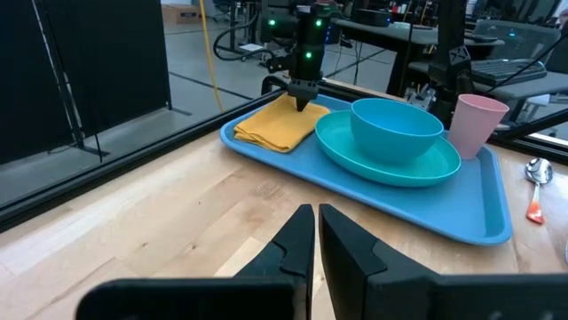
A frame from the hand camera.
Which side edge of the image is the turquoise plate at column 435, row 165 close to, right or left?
right
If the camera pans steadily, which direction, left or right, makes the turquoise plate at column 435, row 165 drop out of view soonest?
left
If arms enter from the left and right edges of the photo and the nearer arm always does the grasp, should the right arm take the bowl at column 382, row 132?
yes
